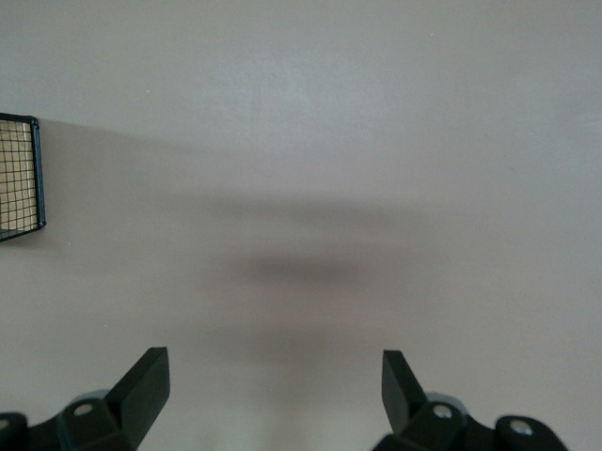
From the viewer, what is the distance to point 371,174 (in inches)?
20.46

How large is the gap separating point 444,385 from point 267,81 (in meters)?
0.551

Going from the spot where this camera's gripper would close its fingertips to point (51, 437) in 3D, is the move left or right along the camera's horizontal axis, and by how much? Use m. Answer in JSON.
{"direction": "left", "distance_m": 0.059}

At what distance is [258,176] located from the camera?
519 millimetres

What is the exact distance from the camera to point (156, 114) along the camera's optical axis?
0.498m

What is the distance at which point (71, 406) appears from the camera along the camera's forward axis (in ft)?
0.351

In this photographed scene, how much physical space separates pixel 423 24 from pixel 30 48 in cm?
52.0

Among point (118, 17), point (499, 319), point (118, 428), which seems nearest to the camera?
point (118, 428)

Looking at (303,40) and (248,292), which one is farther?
(248,292)

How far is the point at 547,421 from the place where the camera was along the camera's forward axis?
2.024ft

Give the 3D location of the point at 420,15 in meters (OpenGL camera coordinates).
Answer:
(0.154, 0.278, -0.474)

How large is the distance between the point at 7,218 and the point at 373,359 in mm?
573

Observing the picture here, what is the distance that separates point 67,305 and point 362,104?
538 millimetres

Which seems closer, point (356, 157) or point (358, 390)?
point (356, 157)

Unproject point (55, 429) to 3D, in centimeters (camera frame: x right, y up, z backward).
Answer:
(-7.1, -5.8, -10.3)

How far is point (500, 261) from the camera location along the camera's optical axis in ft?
1.811

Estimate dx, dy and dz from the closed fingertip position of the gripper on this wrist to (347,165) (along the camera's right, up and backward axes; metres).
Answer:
(0.073, 0.147, -0.353)

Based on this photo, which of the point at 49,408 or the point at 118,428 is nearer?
the point at 118,428

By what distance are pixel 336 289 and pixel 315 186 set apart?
0.532 ft

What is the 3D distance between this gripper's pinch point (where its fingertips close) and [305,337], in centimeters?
42.9

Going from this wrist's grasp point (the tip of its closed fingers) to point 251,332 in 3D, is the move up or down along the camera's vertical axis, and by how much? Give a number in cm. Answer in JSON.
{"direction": "down", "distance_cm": 10.6}

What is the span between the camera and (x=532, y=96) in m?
0.498

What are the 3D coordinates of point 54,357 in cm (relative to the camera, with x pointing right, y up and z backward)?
(-40.2, -21.1, -58.1)

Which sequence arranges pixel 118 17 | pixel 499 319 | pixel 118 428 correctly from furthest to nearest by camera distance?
pixel 499 319
pixel 118 17
pixel 118 428

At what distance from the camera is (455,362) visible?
23.22 inches

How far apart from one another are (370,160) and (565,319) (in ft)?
1.345

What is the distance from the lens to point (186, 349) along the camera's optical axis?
58.0cm
